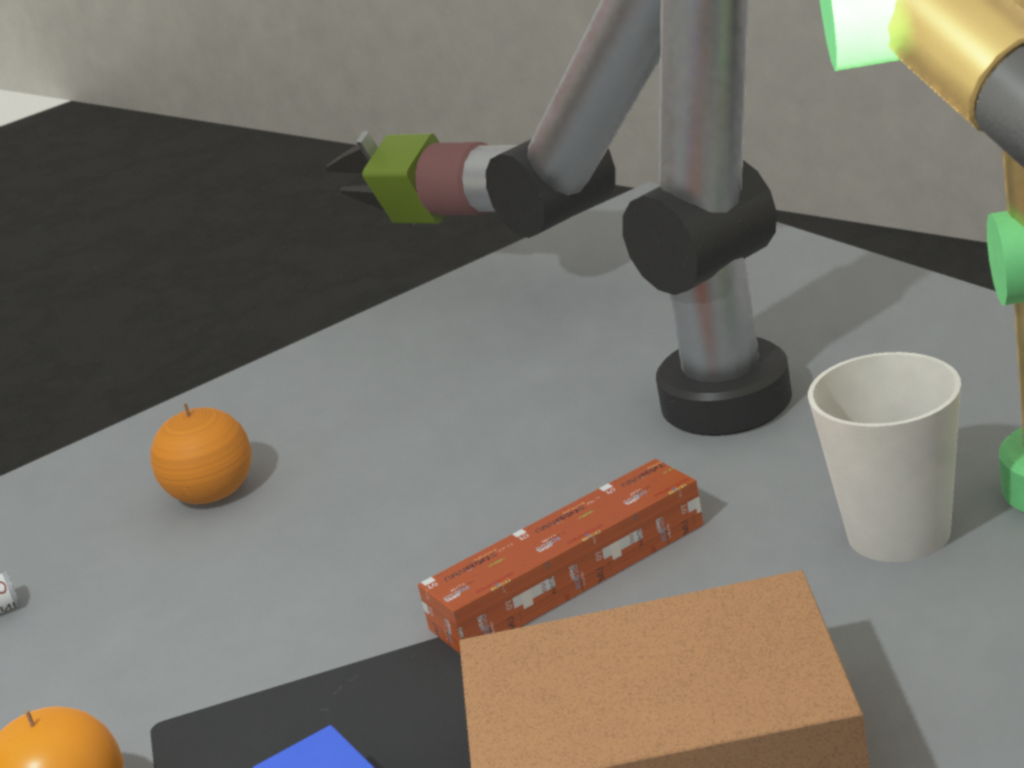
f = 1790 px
In this picture, how far from the camera is the box at (562, 554)?
Answer:
Roughly 110.9 cm from the viewpoint.
Of the two, the spot at pixel (513, 388) and the cup at (890, 459), which is closest to the camera?
Answer:
It's the cup at (890, 459).
depth from camera for the spot at pixel (221, 51)
Answer:
Close to 474.1 cm.
Can you measure the spot at pixel (902, 453) to the box at (562, 554)?
Answer:
The distance is about 21.7 cm.
Estimate the distance from the camera to the spot at pixel (216, 178).
Answer:
It's roughly 450.2 cm from the lens.
